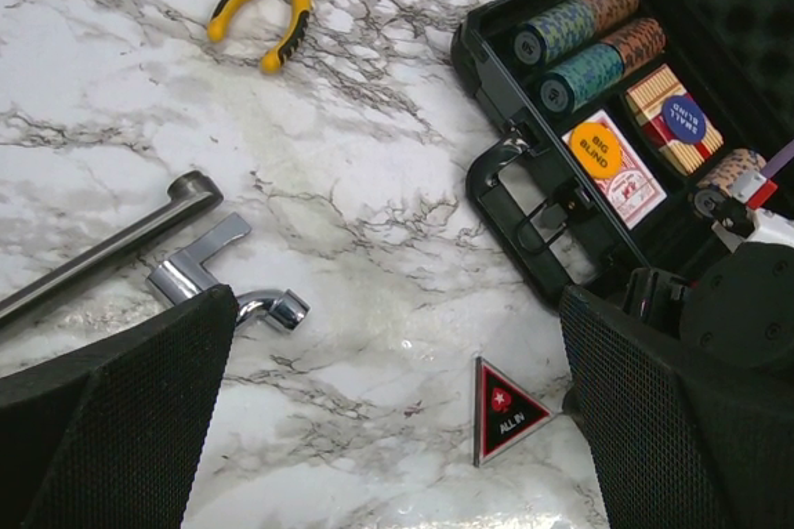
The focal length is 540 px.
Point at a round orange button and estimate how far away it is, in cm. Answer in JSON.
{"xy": [597, 147], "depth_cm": 43.1}
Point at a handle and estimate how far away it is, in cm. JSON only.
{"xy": [489, 195], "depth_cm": 39.4}
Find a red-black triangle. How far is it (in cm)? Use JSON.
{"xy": [510, 415], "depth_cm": 36.3}
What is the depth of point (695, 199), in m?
0.471
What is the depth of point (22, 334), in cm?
28.4
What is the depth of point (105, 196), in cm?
32.0
